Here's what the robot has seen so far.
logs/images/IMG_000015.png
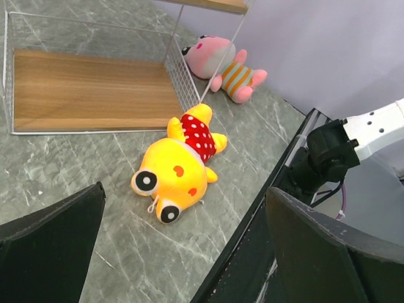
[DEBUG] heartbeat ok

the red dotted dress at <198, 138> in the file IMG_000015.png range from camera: 47.9 cm
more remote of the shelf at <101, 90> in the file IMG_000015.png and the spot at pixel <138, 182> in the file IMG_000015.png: the shelf at <101, 90> in the file IMG_000015.png
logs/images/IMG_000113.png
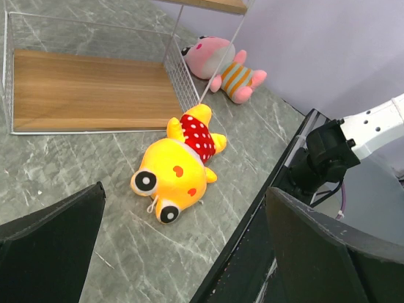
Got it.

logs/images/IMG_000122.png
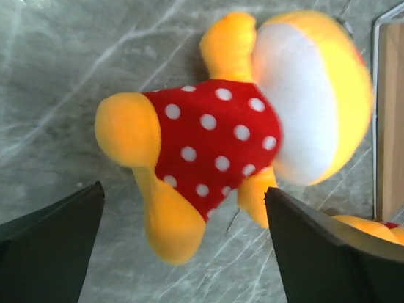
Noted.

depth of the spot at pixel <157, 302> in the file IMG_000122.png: 26.0 cm
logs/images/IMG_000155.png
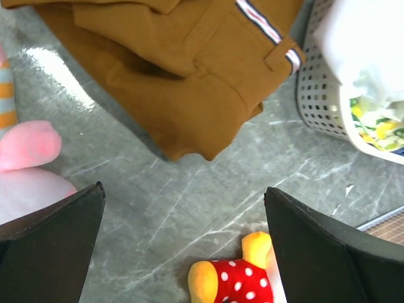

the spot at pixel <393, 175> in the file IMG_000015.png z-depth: 75.1 cm
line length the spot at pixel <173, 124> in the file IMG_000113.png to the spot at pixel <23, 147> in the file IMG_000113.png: 22.8 cm
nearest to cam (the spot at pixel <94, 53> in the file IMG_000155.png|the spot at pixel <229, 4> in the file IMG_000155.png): the spot at pixel <94, 53> in the file IMG_000155.png
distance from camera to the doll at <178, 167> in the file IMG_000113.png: 40.3 cm
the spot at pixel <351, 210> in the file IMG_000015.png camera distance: 61.0 cm
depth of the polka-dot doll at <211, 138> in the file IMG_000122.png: 15.3 cm
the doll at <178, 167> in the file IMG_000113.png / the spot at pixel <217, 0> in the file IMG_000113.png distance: 22.2 cm
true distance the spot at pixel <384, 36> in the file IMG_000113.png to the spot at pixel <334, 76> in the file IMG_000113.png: 13.2 cm
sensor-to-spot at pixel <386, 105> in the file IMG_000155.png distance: 32.2 cm
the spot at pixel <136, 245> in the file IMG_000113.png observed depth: 39.8 cm
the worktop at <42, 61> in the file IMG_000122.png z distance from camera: 15.6 cm
